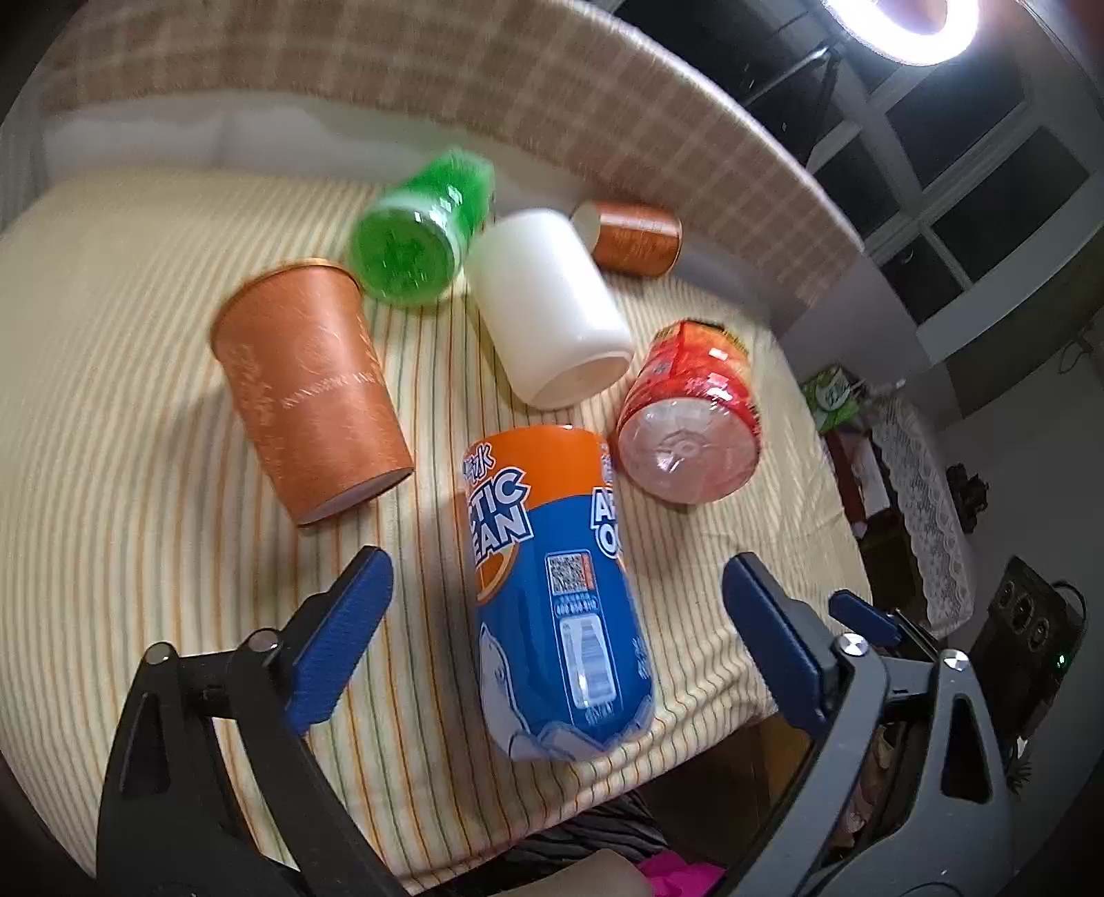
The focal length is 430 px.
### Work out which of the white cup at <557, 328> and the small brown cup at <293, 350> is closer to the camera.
small brown cup

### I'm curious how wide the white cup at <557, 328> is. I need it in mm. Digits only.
69

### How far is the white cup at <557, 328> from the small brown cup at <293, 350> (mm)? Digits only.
122

